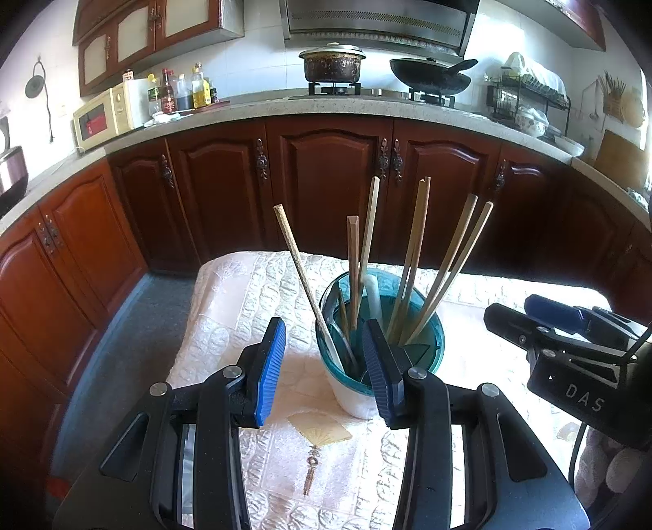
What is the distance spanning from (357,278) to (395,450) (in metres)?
0.20

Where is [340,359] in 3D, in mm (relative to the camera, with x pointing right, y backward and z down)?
(18, -234, 91)

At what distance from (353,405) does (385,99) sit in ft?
2.59

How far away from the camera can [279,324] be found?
0.373 ft

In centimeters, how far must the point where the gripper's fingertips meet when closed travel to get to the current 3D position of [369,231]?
13.1

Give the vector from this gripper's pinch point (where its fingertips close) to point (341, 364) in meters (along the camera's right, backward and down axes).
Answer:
(0.019, -0.103, 0.061)

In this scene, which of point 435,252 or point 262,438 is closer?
point 262,438

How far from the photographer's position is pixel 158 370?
80.2cm

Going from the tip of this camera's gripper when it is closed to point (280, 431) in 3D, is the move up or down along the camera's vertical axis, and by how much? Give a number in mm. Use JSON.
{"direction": "down", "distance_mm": 155}

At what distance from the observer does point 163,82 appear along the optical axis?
77.0 cm

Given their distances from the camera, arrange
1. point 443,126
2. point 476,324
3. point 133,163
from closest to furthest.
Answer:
point 476,324
point 443,126
point 133,163

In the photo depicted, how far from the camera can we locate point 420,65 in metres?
0.62

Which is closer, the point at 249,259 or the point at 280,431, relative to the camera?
the point at 280,431

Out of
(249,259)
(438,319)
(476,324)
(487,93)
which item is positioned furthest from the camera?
(487,93)

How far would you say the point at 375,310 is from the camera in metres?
0.26

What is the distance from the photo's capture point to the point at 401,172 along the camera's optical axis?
0.76 m

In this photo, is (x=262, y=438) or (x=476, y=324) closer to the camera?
(x=262, y=438)

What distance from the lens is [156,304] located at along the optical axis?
3.475 feet

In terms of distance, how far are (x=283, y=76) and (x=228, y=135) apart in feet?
2.00

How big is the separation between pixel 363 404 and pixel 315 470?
100mm

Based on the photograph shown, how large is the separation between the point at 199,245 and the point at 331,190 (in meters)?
0.64

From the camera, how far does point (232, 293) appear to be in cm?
37.0

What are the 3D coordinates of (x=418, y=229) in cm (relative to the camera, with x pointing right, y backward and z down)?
(9.0, -22.2, -3.5)

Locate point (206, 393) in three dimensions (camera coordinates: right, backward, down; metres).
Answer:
(-0.037, -0.068, 0.041)

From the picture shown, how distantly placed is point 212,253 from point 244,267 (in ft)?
2.49

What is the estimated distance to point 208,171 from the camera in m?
0.80

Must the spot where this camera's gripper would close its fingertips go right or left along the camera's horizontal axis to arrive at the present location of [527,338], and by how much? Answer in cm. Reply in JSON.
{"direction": "right", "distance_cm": 11.2}
